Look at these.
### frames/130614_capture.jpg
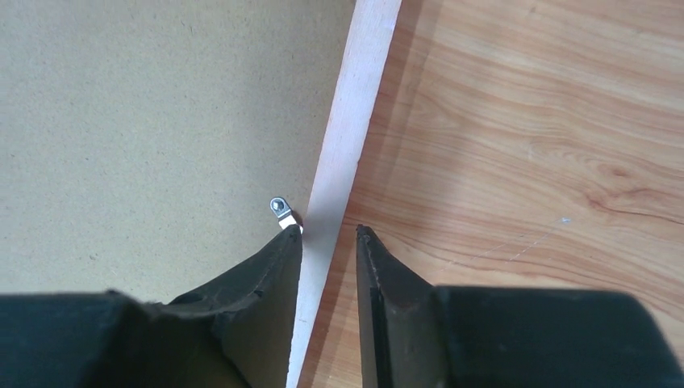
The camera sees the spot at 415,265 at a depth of one hundred seventy millimetres.
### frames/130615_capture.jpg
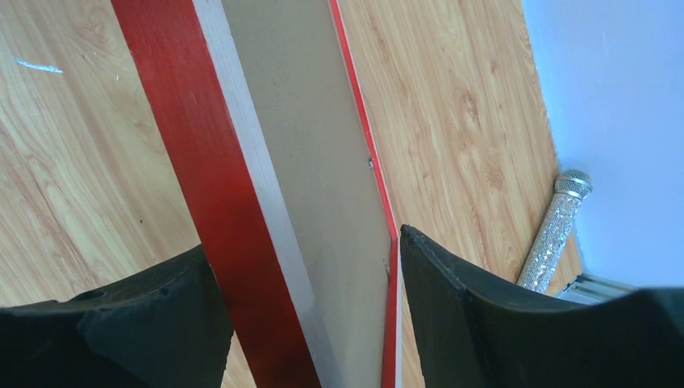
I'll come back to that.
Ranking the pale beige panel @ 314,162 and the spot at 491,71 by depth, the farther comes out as the spot at 491,71.
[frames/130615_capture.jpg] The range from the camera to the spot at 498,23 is four hundred ninety-six millimetres.
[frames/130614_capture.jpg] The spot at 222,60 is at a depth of one hundred forty-eight millimetres.
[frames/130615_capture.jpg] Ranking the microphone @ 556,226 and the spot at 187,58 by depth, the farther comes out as the microphone @ 556,226.
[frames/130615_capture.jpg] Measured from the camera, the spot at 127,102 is three hundred ten millimetres away.
